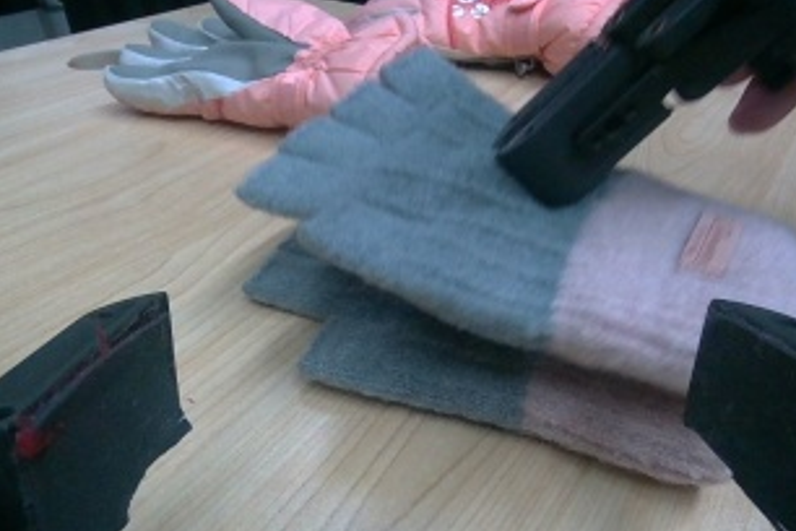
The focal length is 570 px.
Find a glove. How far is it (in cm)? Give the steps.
Location: (388, 355)
Opposite edges: (245, 286), (722, 481)
Span in pixels = √((722 - 245)² + (481 - 286)²) = 515 px
Actual span ≈ 15.3 cm
Depth = focal length × actual span / span in pixels = 570 × 15.3 / 515 = 16.9 cm
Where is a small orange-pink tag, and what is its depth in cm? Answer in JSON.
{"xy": [711, 243], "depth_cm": 14.3}
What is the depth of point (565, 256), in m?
0.144
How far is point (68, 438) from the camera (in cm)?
6.8
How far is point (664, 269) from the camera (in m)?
0.139
